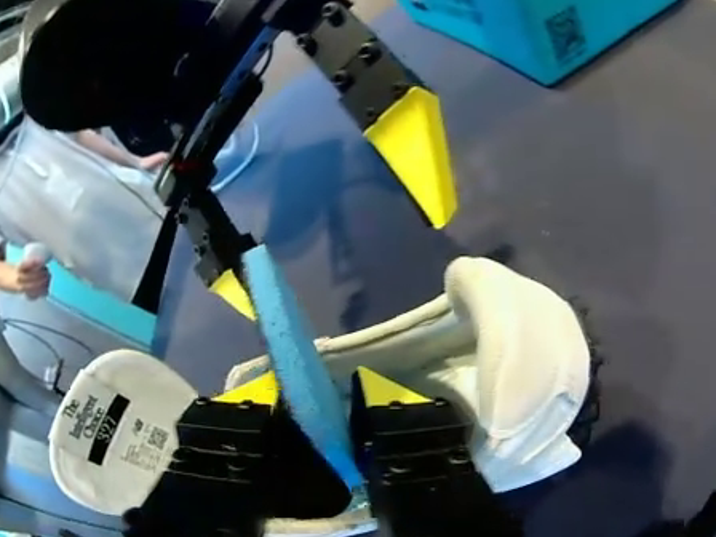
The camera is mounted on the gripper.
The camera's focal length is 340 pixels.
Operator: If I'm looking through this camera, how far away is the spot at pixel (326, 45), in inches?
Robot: Around 3.4 in.
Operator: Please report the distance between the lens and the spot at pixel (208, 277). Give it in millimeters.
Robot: Around 146 mm.
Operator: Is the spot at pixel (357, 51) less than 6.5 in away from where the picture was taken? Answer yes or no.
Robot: Yes.
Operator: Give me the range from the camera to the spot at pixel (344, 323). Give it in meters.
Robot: Around 0.262 m.
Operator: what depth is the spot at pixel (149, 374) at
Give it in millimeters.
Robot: Around 116 mm.
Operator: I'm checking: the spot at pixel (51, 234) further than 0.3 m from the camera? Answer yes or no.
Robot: Yes.
